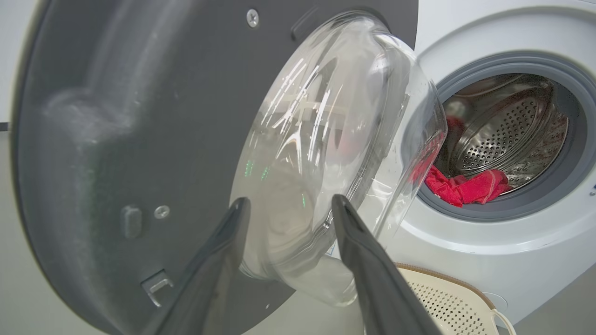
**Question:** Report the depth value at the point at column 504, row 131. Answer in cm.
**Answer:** 64.1 cm

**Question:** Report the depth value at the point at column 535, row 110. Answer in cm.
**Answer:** 59.2 cm

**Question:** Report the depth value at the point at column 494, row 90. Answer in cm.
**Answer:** 59.8 cm

